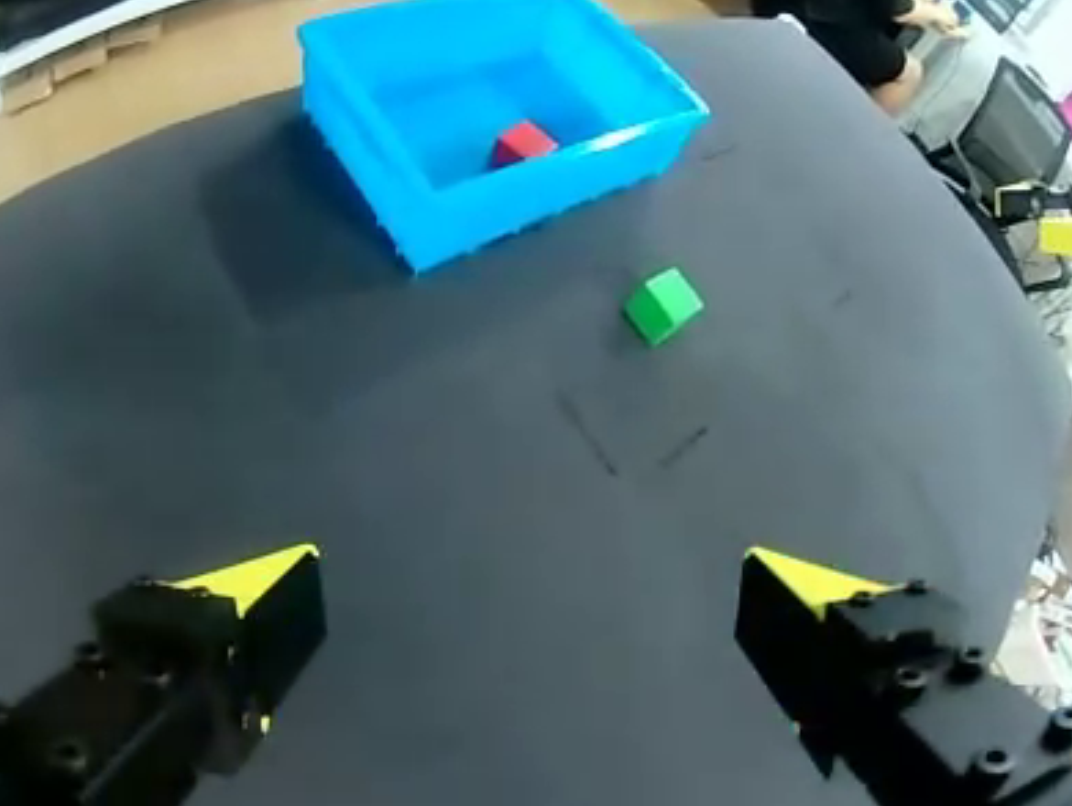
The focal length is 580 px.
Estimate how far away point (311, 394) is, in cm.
27.3
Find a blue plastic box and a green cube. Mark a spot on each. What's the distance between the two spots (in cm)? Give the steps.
Blue plastic box: at (413, 83), depth ~ 38.1 cm
Green cube: at (663, 303), depth ~ 32.3 cm
Offset in the image plane ~ 22.9 cm
Depth offset = 38.1 - 32.3 = 5.8 cm
Straight-line distance = sqrt(offset in the image plane**2 + depth offset**2) = sqrt(22.9**2 + 5.8**2) = 23.6 cm
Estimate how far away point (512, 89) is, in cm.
41.1
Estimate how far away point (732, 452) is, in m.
0.33
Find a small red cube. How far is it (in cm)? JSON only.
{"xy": [523, 141], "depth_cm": 34.5}
